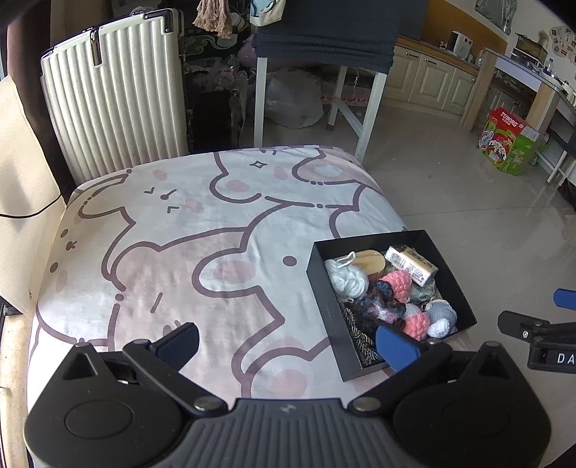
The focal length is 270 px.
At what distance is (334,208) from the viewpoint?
50.6 centimetres

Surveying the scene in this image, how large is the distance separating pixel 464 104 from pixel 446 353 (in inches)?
91.67

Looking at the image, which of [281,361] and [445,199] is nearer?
[281,361]

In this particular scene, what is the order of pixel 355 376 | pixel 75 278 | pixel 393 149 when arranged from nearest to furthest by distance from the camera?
pixel 355 376, pixel 75 278, pixel 393 149

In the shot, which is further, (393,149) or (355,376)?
(393,149)

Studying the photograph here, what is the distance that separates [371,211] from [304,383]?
0.358 meters

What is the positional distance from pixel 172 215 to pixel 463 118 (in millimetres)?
2211

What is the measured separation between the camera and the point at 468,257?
715 mm

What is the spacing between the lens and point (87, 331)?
0.312m

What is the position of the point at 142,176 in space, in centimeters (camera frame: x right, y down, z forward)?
(-32.6, -19.6, 52.1)

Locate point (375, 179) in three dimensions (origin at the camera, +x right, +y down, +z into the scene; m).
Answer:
(0.317, -0.299, 0.893)

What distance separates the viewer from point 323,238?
1.483 feet

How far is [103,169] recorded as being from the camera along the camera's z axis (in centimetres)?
55.4

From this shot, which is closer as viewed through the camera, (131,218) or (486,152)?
(131,218)

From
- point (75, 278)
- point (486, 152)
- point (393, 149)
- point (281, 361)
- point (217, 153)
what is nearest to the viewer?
point (281, 361)

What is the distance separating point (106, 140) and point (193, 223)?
0.362m

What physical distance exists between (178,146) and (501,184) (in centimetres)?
155.8

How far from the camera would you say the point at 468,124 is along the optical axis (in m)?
1.546

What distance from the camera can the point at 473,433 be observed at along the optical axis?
4.1 cm

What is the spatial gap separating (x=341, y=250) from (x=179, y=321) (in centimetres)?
24.9

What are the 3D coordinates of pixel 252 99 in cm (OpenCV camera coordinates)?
(-14.0, -66.0, 93.9)

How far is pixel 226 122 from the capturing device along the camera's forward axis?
788 millimetres

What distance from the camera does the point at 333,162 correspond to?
2.007 feet
